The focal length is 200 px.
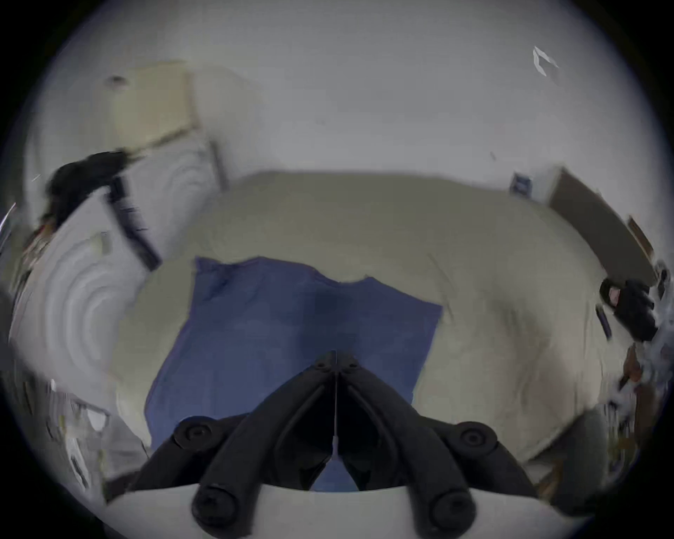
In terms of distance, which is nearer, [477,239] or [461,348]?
[461,348]

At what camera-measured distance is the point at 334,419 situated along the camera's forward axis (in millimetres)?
83

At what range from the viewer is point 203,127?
2.595ft

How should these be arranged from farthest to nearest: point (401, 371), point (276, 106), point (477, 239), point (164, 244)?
point (276, 106) > point (164, 244) > point (477, 239) > point (401, 371)

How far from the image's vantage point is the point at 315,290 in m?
0.409

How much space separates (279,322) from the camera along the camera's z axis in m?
0.361

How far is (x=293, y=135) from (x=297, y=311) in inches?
36.47

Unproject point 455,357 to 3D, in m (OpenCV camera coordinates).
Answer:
(0.216, 0.160, 0.301)

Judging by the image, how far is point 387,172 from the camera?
2.954 feet

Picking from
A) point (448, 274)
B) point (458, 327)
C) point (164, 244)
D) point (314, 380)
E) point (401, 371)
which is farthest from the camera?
point (164, 244)

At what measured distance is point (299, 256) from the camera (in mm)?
478

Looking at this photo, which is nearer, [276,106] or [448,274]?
[448,274]

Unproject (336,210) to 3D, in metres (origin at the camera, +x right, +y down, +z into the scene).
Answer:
(-0.002, -0.195, 0.626)

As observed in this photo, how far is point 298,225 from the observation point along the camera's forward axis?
1.865ft

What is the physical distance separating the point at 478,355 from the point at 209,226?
841mm

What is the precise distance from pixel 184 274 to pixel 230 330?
263mm

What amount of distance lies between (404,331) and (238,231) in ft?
1.762

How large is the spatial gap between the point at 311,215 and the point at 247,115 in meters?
0.776

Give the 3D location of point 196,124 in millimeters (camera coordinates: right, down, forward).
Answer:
(-831, -866, 766)

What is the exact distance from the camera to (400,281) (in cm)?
41.8

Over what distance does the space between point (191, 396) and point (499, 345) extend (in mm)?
605

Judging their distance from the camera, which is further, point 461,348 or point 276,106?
point 276,106

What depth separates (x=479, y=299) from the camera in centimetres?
37.5
